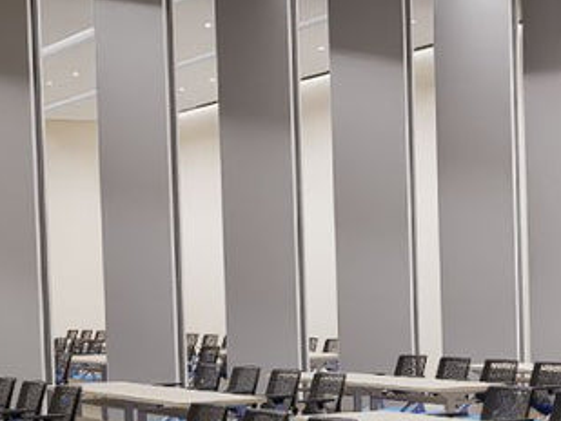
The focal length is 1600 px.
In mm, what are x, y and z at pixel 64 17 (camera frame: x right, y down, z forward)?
(-2280, -2077, 17848)

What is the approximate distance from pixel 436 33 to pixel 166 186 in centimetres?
341

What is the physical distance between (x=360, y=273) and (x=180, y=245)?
1966 millimetres

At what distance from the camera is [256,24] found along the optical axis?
14630 millimetres

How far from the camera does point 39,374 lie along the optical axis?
13.4 metres

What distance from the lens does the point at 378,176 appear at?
49.4ft

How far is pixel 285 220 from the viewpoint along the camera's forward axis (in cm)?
1450

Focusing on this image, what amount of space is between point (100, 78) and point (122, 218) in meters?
1.23

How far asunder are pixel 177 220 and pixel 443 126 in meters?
3.18

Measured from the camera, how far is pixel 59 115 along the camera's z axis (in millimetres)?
27376

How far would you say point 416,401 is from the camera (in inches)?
434

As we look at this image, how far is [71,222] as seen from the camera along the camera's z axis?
28.2 metres

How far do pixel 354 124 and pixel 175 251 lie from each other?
2.29 m

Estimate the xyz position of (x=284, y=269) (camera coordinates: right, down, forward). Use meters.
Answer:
(0.04, 0.53, 14.47)

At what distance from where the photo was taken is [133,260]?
14193 mm

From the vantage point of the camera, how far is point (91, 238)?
2835cm

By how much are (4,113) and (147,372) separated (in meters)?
2.48

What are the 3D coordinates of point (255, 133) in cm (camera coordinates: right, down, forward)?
(-22, -69, 1464)
